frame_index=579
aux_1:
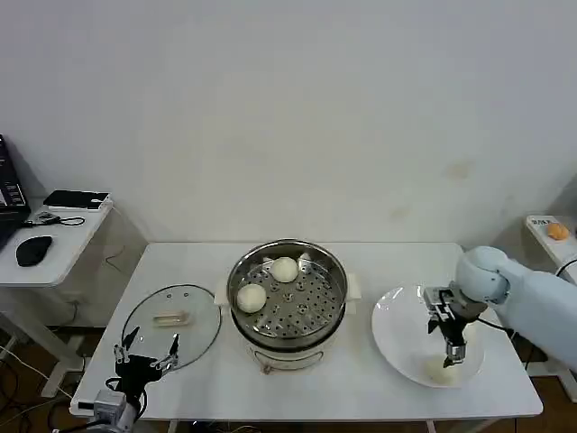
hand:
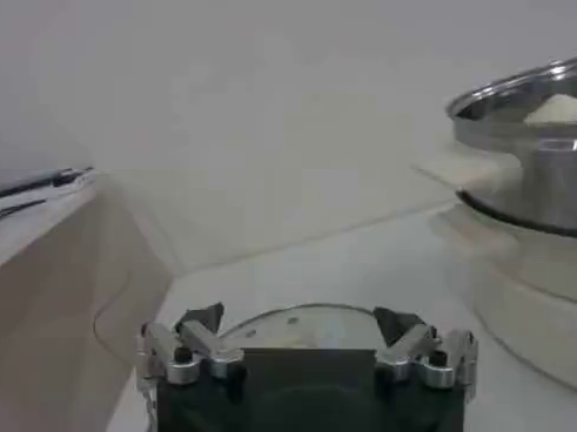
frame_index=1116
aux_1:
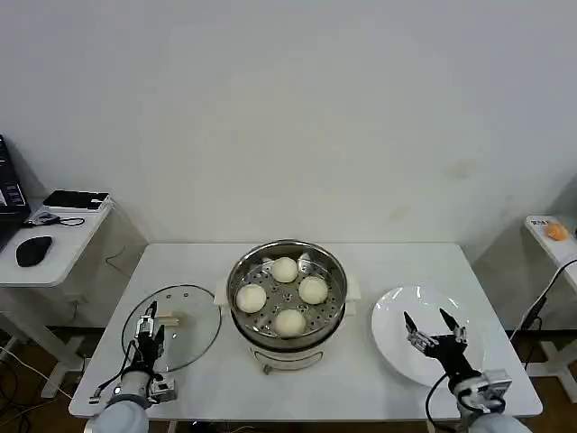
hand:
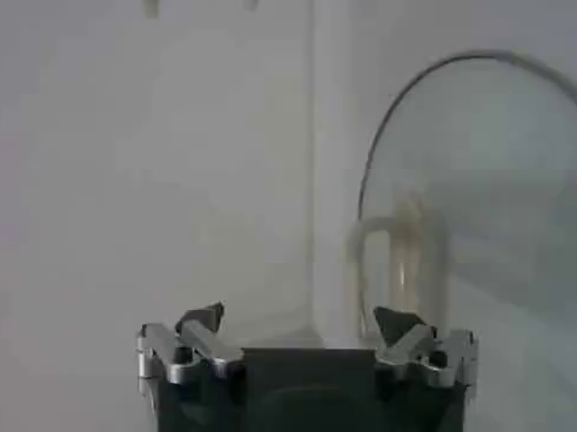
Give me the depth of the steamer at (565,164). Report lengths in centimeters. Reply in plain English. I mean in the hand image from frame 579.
The steamer at (565,164) is at a depth of 24.1 centimetres.
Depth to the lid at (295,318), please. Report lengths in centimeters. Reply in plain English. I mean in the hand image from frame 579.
In camera coordinates, the lid at (295,318) has a depth of 48.8 centimetres.
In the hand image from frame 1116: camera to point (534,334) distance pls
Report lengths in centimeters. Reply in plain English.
Point (534,334) is at a depth of 21.7 centimetres.
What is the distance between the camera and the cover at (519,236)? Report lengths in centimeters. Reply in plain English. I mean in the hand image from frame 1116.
The camera sees the cover at (519,236) at a depth of 22.0 centimetres.
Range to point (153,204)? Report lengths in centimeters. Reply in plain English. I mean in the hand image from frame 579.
From where the picture was taken, point (153,204) is about 66.7 centimetres away.
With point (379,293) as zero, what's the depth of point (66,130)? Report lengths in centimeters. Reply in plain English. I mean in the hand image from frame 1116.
Taking point (379,293) as the reference, point (66,130) is farther away by 12.9 centimetres.
